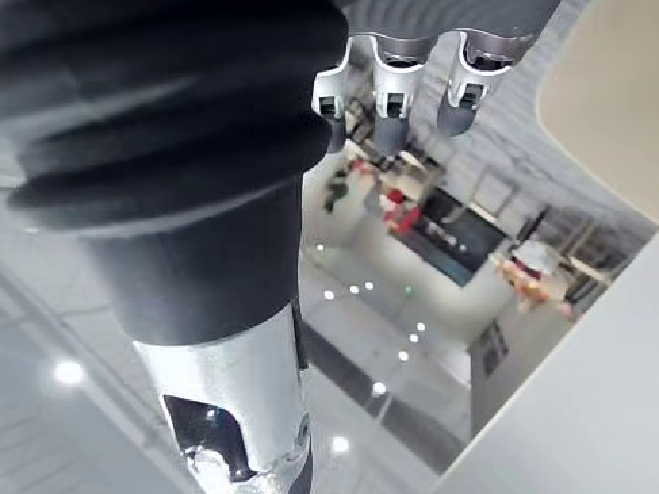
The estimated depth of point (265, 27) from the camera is 1.7 inches.
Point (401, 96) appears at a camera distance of 5.9 inches.
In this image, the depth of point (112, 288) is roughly 2.4 inches.
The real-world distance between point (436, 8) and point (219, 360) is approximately 3.1 inches.
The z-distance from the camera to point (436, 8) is 3.1 inches.
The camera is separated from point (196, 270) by 2.4 inches.
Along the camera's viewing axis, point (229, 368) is 2.8 inches out.
